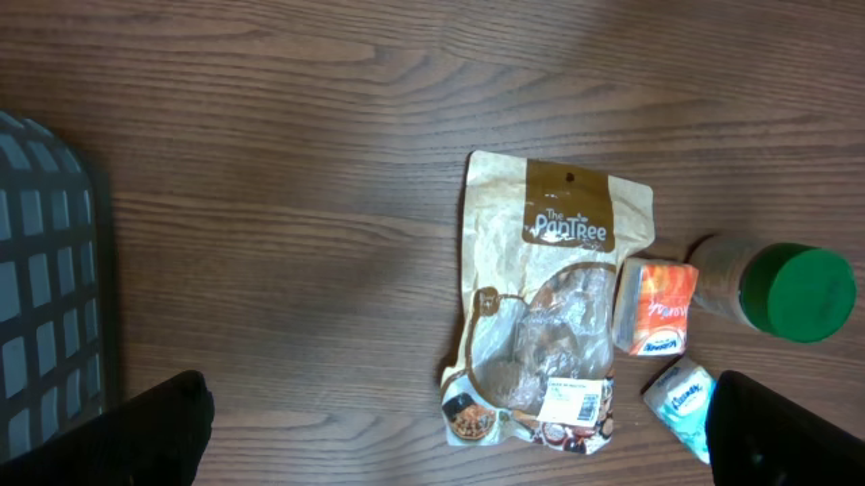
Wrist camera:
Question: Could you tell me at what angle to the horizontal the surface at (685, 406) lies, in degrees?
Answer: 15°

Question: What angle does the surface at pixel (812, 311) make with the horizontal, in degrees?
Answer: 1°

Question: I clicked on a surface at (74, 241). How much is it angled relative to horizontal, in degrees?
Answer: 79°

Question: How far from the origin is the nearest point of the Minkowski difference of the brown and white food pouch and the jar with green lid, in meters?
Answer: 0.040 m

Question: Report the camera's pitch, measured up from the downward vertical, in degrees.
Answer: 10°

